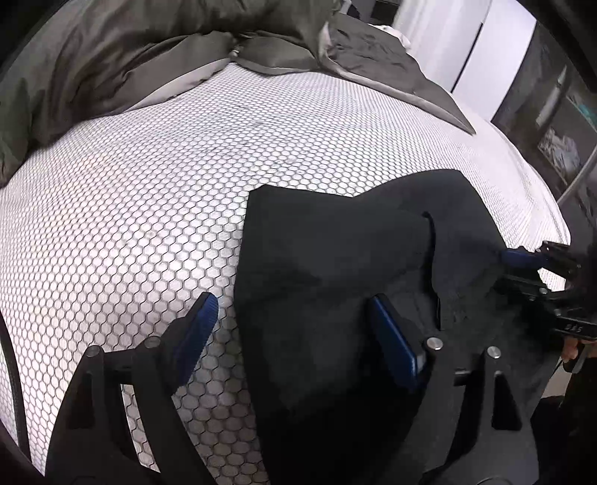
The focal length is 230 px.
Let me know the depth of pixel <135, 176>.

20.1 cm

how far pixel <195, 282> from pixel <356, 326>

10.8 cm

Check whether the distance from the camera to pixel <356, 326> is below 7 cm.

no

